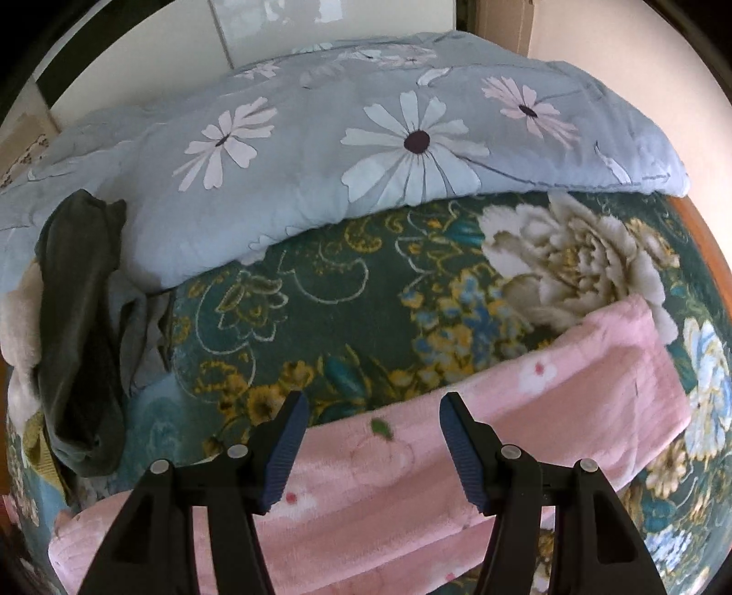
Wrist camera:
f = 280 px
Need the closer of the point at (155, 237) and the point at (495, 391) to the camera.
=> the point at (495, 391)
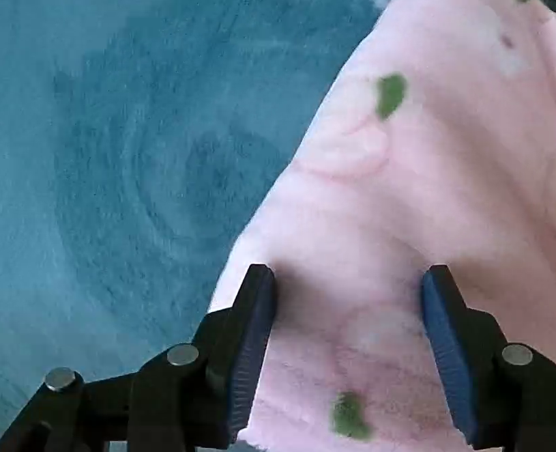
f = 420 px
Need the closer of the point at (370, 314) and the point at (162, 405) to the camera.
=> the point at (162, 405)
